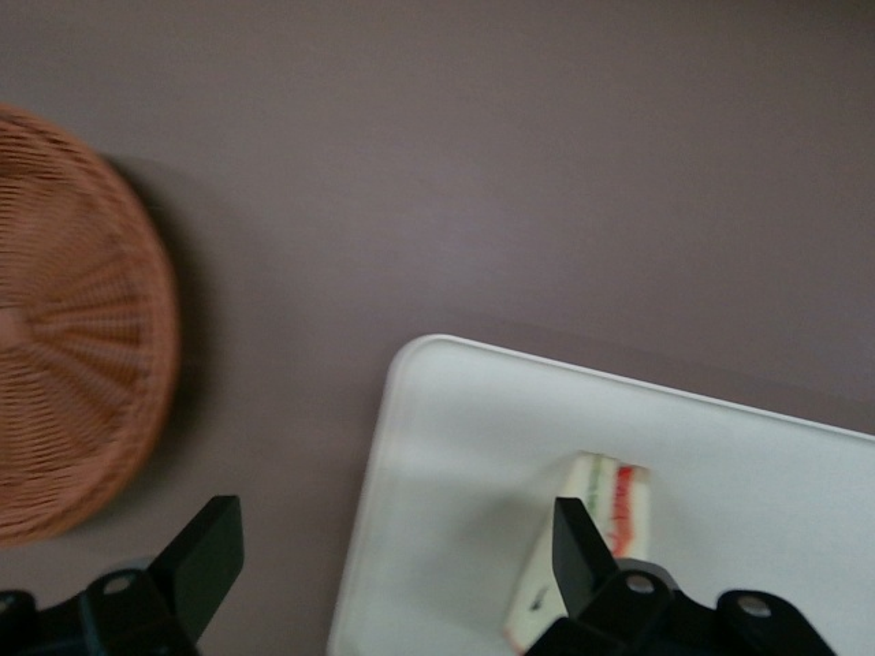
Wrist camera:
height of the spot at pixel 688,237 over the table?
0 cm
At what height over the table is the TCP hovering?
21 cm
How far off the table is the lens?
37 cm
